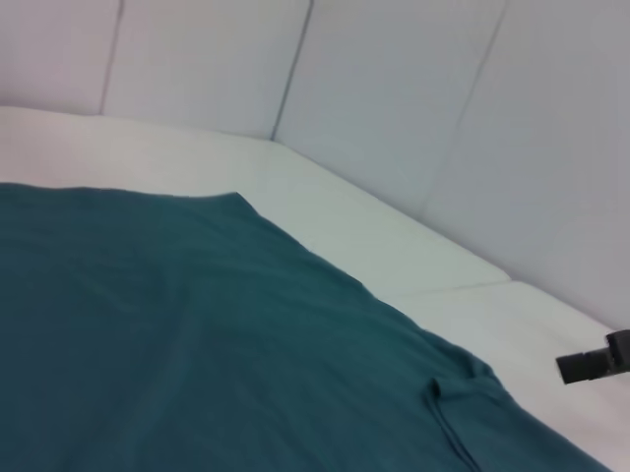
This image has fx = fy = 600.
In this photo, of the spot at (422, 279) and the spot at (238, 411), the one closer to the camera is the spot at (238, 411).
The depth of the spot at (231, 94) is 115.8 centimeters.
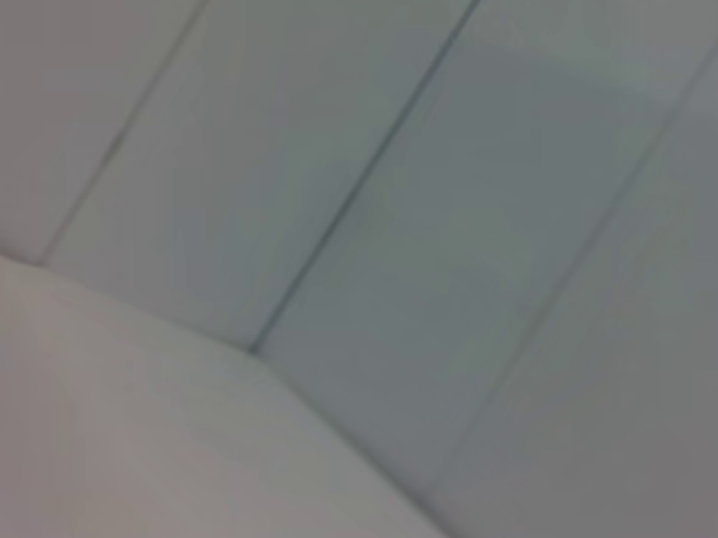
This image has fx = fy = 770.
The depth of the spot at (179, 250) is 88.0 centimeters.
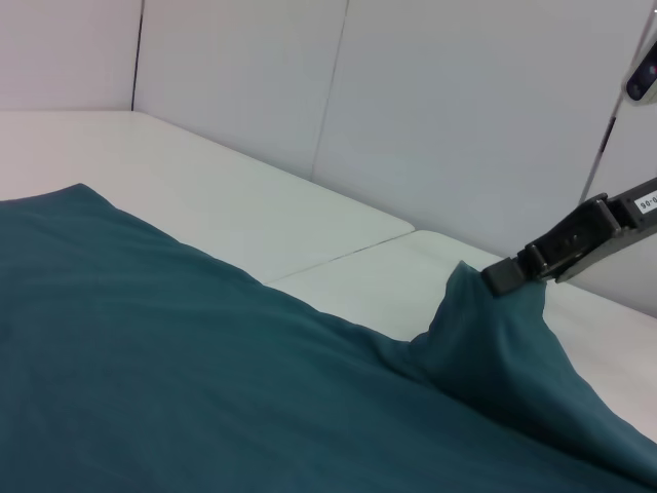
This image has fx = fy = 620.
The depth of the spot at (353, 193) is 95.8 centimeters.
